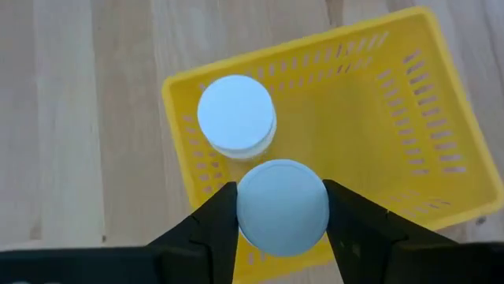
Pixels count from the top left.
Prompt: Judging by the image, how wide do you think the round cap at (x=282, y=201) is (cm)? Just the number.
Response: 3.2

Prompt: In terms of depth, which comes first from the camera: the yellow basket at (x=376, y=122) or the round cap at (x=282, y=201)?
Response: round cap

